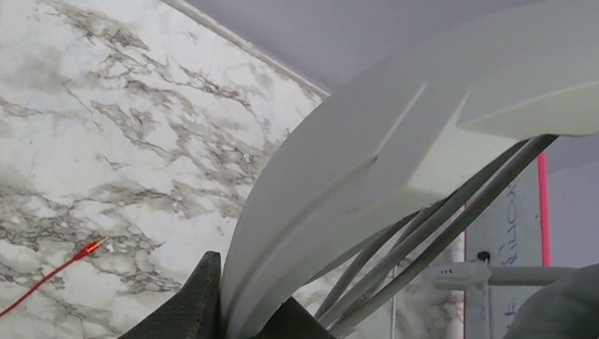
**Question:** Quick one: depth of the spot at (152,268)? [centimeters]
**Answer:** 47.1cm

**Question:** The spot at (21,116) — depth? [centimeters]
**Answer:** 43.0cm

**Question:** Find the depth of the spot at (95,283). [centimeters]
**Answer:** 43.1cm

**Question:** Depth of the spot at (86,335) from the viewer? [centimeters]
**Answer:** 41.3cm

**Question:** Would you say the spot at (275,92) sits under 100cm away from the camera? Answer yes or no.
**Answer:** yes

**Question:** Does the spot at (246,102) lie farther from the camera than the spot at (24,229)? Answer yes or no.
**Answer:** yes

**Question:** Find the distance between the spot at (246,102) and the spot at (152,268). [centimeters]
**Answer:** 24.9cm

